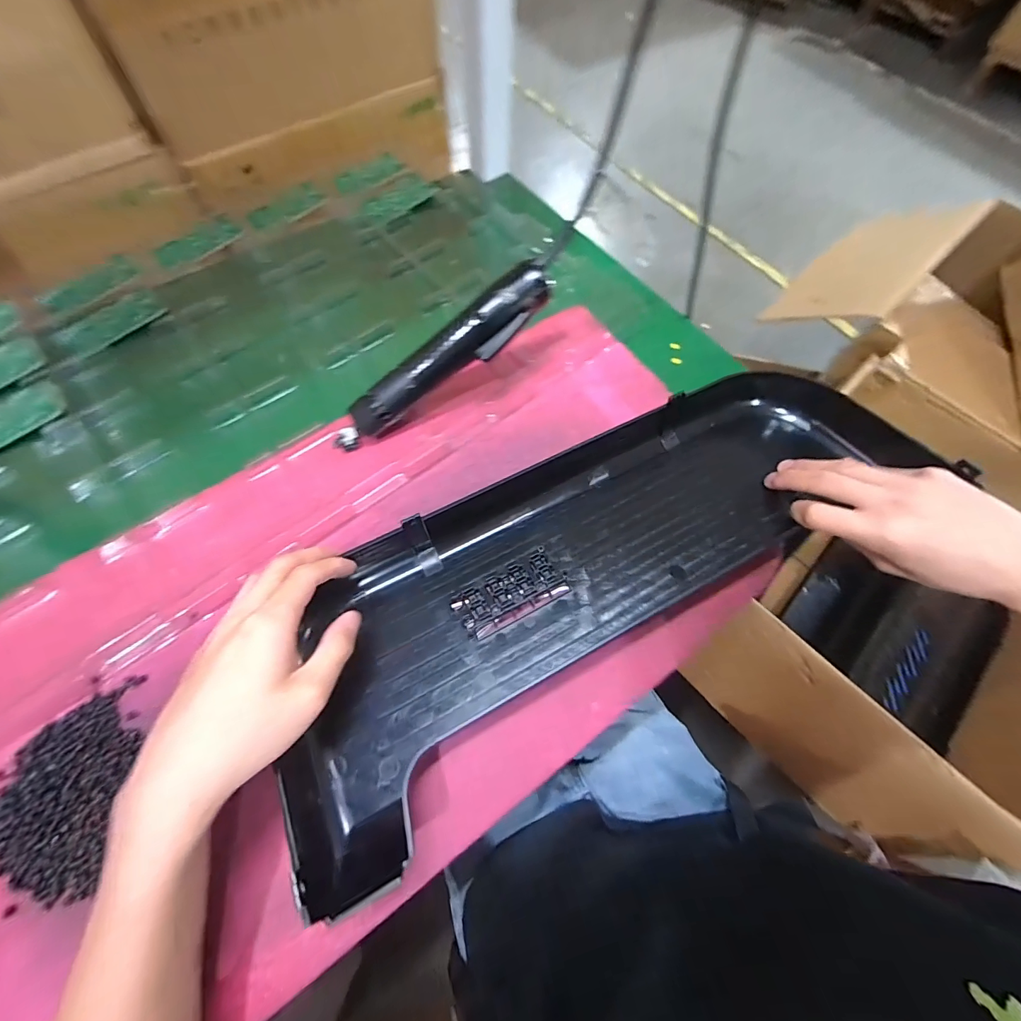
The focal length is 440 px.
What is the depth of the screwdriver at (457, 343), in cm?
36.9
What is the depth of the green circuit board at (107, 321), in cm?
44.1
